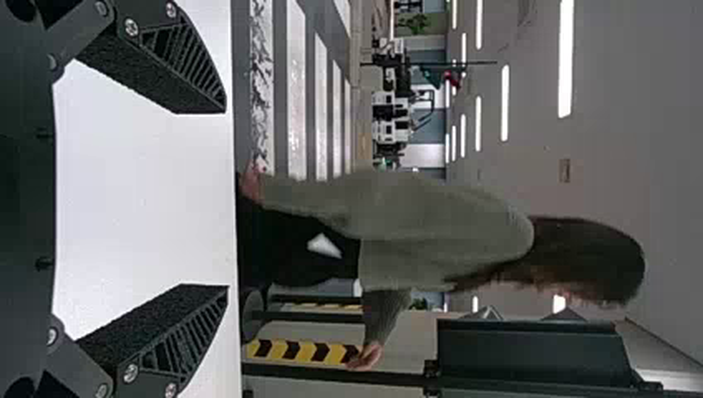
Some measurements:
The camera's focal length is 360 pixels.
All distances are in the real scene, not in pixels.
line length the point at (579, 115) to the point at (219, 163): 3.86 m
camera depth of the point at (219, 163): 0.57 m
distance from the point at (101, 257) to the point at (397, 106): 9.61 m
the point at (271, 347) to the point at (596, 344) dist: 1.80 m
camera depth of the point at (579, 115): 3.50 m
